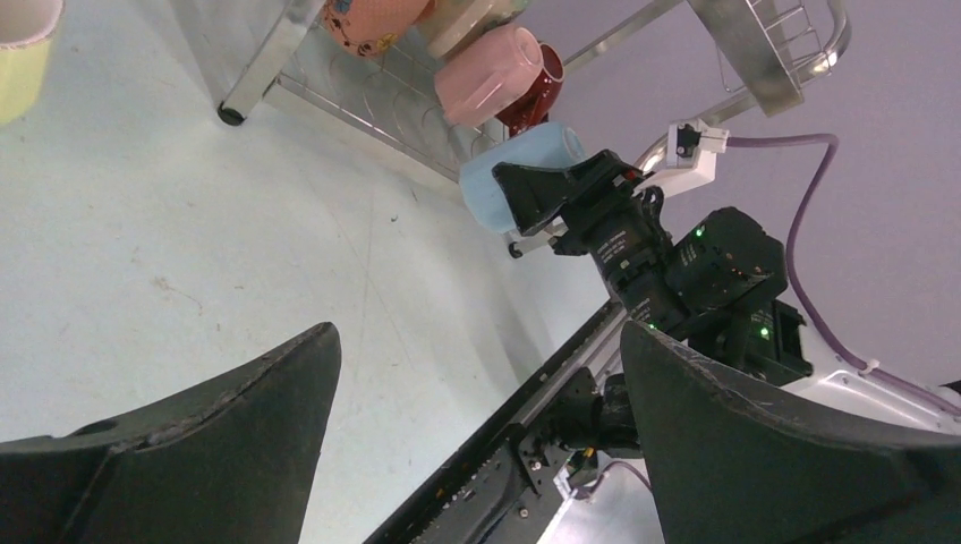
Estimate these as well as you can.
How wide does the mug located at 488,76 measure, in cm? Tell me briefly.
Roughly 7.4 centimetres.

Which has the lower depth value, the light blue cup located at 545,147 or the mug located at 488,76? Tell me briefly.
It's the light blue cup.

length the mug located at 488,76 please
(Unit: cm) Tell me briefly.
It comes to about 12.7 centimetres.

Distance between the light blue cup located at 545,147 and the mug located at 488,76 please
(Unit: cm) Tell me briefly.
Around 13.7 centimetres, point to point.

